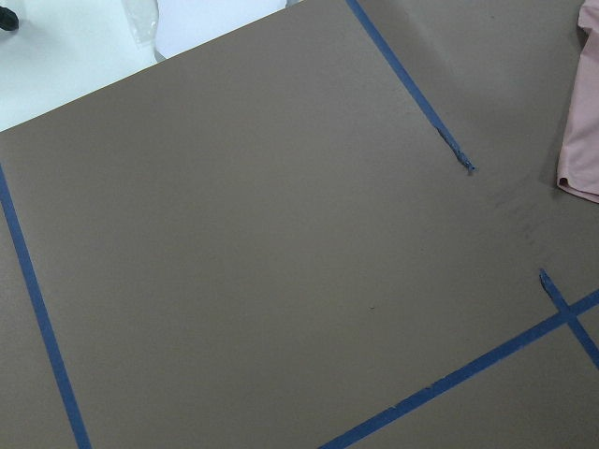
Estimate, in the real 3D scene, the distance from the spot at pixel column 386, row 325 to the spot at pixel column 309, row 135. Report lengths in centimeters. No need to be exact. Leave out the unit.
19
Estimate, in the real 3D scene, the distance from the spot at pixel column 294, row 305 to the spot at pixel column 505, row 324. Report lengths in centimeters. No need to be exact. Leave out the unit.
18
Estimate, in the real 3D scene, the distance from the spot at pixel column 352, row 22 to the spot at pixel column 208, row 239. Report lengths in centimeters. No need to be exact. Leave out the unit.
28
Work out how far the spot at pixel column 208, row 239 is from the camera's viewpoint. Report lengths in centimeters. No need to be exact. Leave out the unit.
40
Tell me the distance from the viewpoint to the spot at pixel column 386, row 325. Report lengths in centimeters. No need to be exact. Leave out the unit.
37
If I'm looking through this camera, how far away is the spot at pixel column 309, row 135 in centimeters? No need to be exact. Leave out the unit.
42
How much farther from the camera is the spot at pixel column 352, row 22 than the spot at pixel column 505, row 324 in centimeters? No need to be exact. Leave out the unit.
10
